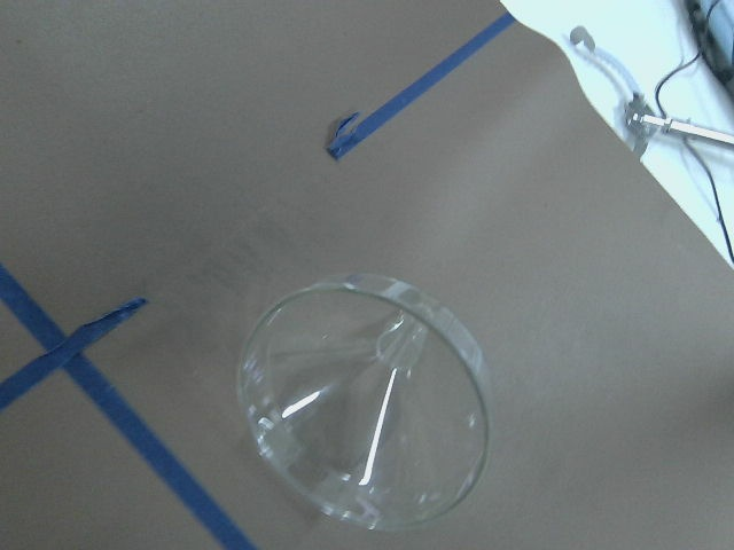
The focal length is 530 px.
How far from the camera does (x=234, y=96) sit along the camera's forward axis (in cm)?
30.8

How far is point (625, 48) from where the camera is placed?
26.42 inches

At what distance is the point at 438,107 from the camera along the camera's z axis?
1.207 feet

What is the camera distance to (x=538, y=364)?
333mm

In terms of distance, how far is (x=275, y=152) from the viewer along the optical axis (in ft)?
1.007

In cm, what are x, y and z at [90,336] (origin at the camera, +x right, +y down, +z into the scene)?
(-12.5, 2.6, 24.0)

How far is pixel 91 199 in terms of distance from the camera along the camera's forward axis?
0.259 meters

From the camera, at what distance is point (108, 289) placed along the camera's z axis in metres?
0.249

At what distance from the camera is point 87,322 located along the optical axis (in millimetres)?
242

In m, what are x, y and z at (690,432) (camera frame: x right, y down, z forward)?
(0.223, 0.107, 0.367)

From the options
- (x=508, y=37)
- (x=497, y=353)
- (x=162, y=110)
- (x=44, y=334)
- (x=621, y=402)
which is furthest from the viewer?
(x=508, y=37)

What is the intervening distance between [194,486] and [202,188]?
0.486 feet

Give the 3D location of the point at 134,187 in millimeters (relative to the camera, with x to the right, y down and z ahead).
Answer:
(-118, -46, 269)

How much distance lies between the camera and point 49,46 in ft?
0.904

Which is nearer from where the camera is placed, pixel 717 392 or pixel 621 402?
pixel 621 402

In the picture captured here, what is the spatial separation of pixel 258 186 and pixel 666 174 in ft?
1.743

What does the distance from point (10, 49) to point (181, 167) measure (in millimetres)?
101

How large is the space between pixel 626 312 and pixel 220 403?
0.285 meters

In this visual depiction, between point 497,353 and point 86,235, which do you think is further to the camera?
point 497,353

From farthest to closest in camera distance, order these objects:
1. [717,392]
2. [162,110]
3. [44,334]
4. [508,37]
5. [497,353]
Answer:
[508,37]
[717,392]
[497,353]
[162,110]
[44,334]

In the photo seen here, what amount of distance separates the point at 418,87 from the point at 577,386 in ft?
0.738

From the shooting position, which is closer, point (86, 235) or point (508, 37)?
point (86, 235)

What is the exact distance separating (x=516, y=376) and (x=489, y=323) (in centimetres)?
3.6
